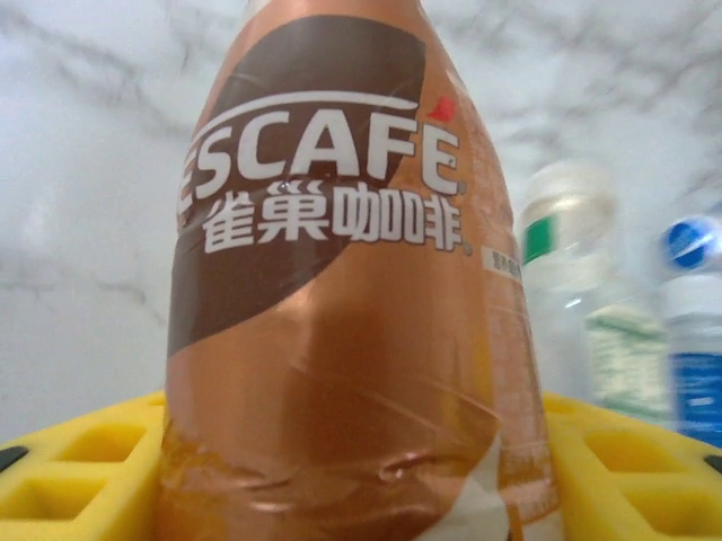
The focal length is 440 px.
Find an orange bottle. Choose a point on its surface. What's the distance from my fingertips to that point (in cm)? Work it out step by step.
Where the fingertips would meet: at (363, 406), depth ≈ 9.5 cm
Orange bottle: at (354, 400), depth ≈ 4.9 cm
Ahead = object depth - fingertip depth = 4.9 - 9.5 = -4.6 cm
Right of the fingertips ≈ -0.1 cm
Down from the fingertips ≈ -1.5 cm
Total distance = sqrt(ahead^2 + right^2 + down^2) = sqrt((-4.6)^2 + (-0.1)^2 + (-1.5)^2) = 4.8 cm
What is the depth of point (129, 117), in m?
0.199
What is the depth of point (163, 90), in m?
0.208
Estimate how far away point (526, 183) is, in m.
0.244
